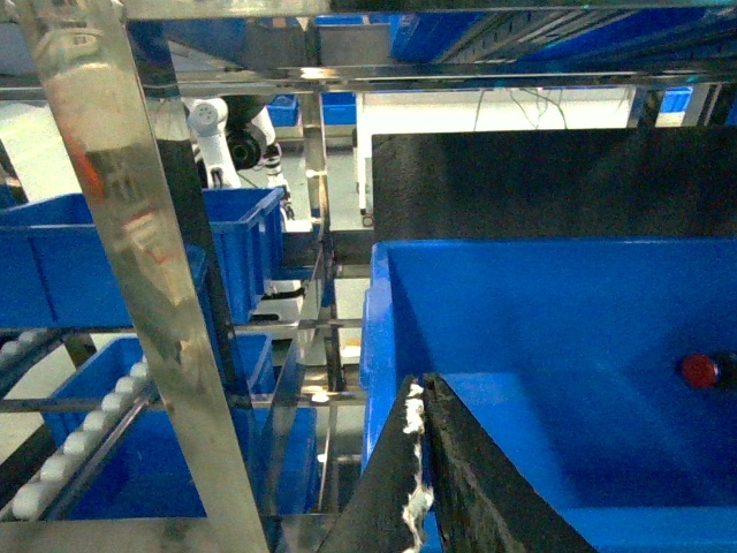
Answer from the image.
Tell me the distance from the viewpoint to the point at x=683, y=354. About 54 cm
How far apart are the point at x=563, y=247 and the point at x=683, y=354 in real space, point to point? About 21 cm
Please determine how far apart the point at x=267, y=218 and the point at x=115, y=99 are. About 72 cm
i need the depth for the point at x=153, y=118 About 18 cm
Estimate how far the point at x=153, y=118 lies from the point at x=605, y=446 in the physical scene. About 47 cm
